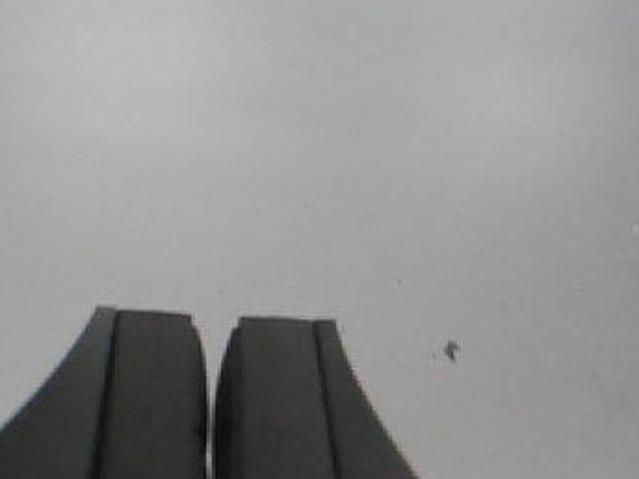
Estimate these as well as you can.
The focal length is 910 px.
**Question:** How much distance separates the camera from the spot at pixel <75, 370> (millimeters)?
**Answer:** Around 100 millimeters.

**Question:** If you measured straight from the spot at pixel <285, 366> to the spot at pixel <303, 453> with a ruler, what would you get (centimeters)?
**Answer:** Around 1.4 centimeters.

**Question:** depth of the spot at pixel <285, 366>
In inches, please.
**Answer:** Around 4.0 inches.

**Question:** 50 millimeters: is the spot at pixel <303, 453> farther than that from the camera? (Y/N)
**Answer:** Y.

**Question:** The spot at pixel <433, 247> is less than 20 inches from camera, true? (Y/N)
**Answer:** N.

